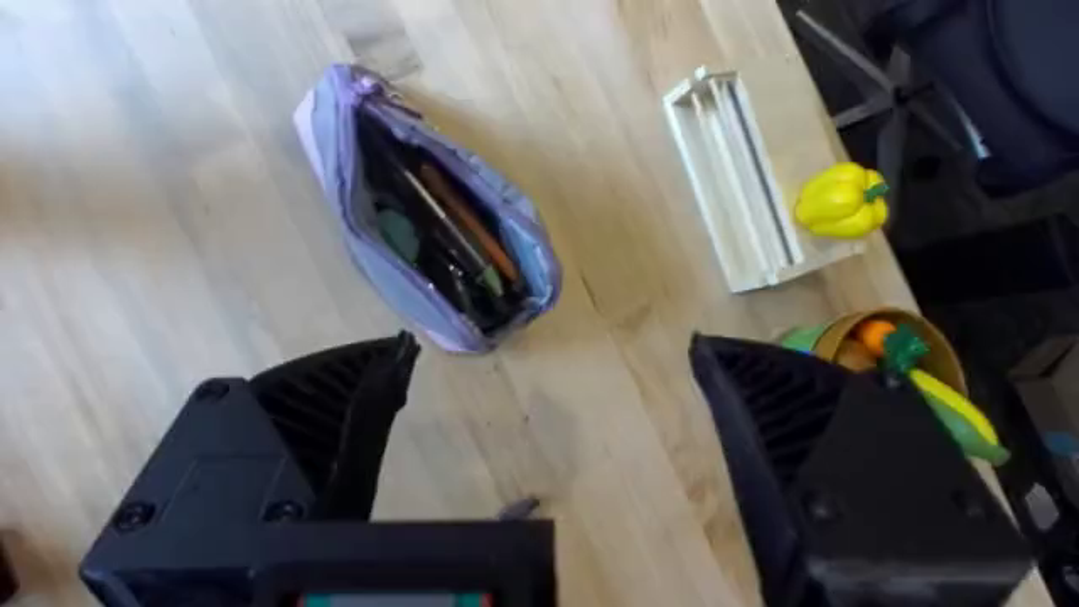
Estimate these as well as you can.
**Question:** How far apart are the bag near (429, 213) and the yellow toy pepper near (842, 199) in real space, point to point, in mm?
**Answer:** 308

**Question:** How long is the bag from one end to the other, in mm?
**Answer:** 208

**Question:** Find the distance between the bag and the camera. (in mm)
**Answer:** 424

